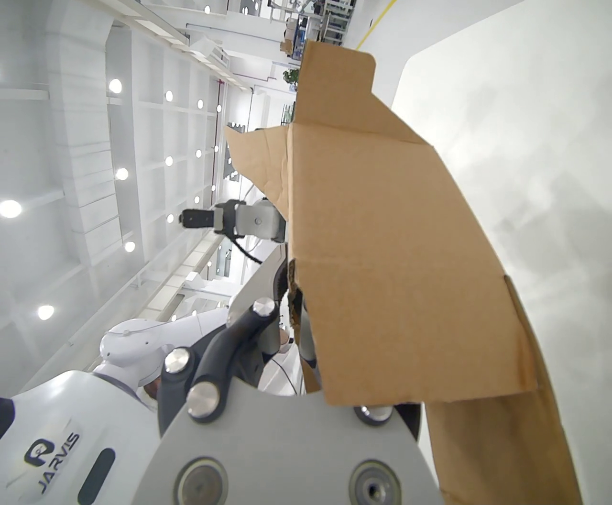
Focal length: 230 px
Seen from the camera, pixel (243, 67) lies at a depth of 19.1 feet.
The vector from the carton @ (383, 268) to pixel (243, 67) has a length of 24.4 feet.
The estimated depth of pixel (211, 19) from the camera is 14.5 feet.
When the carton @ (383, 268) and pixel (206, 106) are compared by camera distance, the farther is pixel (206, 106).
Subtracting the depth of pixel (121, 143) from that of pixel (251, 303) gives -13.1 feet.
